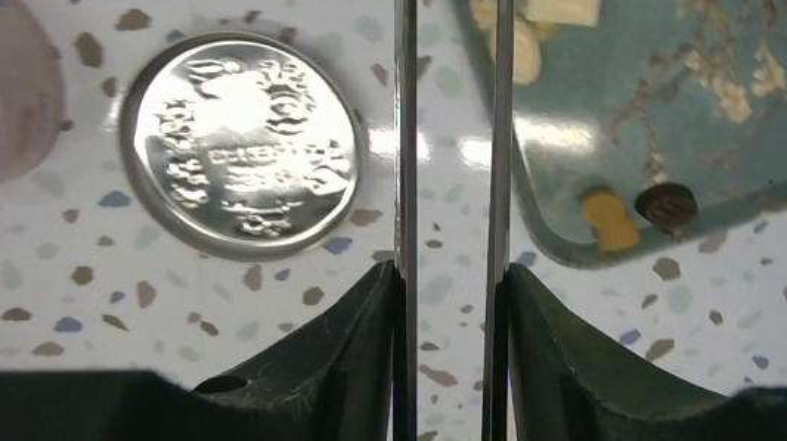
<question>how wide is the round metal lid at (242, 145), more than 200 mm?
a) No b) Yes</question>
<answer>a</answer>
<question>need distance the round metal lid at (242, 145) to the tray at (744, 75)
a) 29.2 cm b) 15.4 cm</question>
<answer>a</answer>
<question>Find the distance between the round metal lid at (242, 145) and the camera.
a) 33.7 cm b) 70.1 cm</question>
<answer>a</answer>
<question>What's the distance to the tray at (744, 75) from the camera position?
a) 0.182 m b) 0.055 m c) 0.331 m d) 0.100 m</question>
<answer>c</answer>
